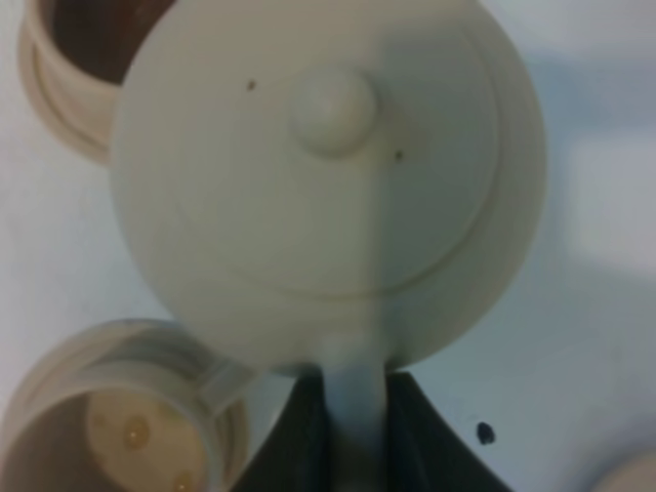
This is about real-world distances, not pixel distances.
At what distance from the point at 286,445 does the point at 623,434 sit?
0.610 feet

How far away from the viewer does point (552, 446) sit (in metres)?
0.223

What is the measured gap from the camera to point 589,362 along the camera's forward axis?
231mm

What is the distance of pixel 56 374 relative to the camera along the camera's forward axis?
19.2 cm

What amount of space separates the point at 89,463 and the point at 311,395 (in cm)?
11.8

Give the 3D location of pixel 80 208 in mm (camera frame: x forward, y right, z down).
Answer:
(202, -80, -14)

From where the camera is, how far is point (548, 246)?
0.234 m

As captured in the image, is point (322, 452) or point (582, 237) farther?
point (582, 237)

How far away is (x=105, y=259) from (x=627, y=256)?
19.2 cm

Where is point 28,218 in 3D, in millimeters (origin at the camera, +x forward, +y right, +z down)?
(199, -95, -10)

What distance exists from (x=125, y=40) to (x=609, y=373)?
0.210 metres

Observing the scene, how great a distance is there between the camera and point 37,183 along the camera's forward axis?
201 mm

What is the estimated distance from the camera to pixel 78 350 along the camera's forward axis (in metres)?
0.194

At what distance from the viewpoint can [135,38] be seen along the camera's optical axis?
21.0 centimetres

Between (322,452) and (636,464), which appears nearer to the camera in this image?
(322,452)

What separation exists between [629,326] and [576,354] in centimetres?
2.6

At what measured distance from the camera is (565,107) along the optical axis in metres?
0.243

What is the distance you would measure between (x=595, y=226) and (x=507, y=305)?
1.91 inches

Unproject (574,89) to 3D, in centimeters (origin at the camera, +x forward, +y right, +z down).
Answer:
(24.5, 9.7, -6.3)

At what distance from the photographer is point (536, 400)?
224mm
